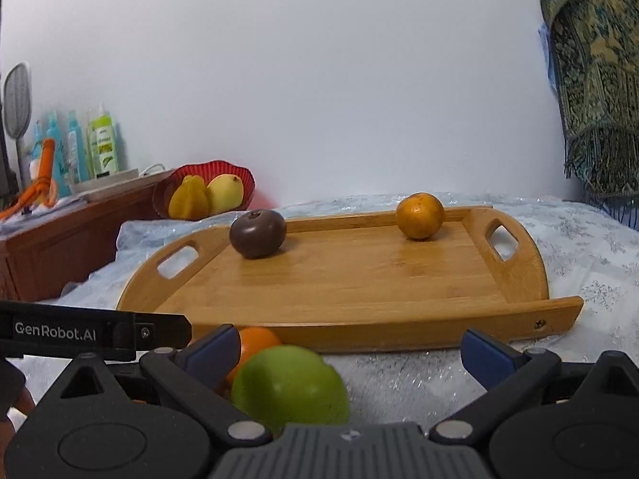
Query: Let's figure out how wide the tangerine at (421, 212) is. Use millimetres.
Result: It measures about 51mm.
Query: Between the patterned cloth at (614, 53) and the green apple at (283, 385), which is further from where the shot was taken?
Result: The patterned cloth.
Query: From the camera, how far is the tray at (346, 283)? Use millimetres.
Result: The camera is 303mm from the tray at (346, 283).
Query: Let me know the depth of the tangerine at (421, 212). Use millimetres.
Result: 362mm from the camera.
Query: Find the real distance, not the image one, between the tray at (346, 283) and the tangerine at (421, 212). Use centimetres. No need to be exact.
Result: I get 12cm.
